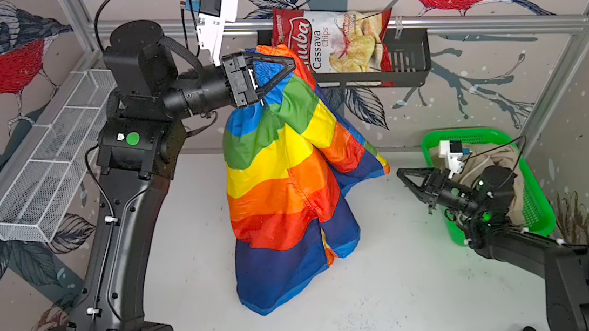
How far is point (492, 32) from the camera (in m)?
1.010
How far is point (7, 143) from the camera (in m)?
0.742
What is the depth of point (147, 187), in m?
0.437
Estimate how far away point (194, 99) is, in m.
0.500
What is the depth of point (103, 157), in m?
0.444
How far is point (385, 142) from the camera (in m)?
1.272
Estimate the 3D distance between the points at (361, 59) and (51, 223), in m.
0.710
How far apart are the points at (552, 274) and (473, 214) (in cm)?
24.7
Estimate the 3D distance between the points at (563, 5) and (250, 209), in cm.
89.2
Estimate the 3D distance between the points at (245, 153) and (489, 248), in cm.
46.5
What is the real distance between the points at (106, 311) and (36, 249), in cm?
51.6
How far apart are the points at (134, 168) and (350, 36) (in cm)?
62.3
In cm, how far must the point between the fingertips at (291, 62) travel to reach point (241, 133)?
14.6
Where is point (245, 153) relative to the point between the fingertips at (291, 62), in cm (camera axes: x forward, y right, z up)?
10.1, -8.2, -12.0
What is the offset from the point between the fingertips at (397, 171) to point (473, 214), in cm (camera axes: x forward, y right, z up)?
-10.3, 12.4, -8.4
